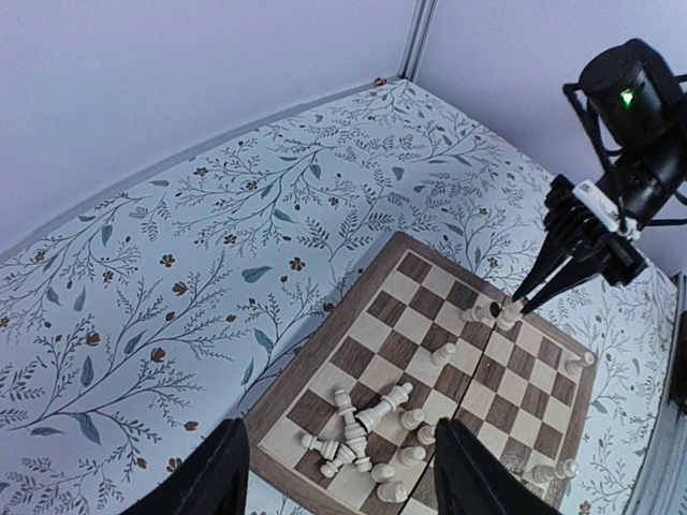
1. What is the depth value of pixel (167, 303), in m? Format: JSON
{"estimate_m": 0.336}
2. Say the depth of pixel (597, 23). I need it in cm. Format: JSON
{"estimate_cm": 42.4}
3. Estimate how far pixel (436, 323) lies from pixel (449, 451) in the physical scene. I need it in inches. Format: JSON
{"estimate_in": 10.4}
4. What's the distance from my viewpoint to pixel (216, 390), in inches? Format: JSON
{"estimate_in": 11.6}
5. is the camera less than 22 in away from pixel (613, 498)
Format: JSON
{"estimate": true}
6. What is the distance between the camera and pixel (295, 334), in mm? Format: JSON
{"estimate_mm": 341}
